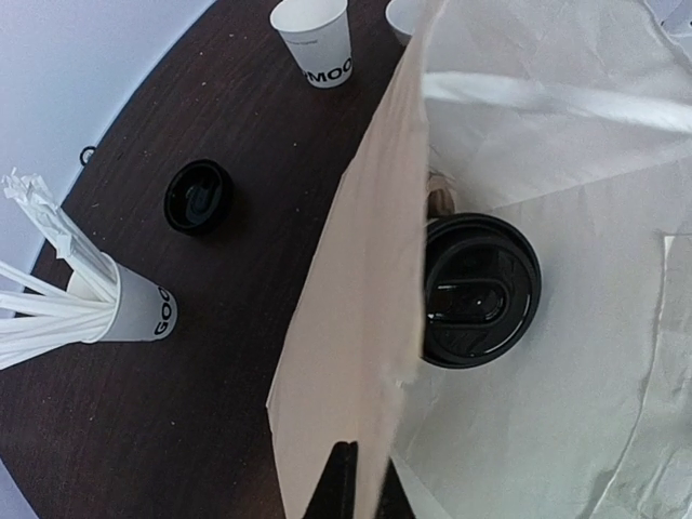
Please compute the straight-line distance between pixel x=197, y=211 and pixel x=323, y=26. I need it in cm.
25.2cm or so.
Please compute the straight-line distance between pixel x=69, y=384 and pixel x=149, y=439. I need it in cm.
17.3cm or so.
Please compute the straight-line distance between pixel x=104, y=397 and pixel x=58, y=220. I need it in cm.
30.7cm or so.
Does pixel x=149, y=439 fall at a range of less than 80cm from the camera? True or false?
True
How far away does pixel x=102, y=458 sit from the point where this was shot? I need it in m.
Roughly 0.357m.
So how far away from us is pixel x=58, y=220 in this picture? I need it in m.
0.184m, roughly.
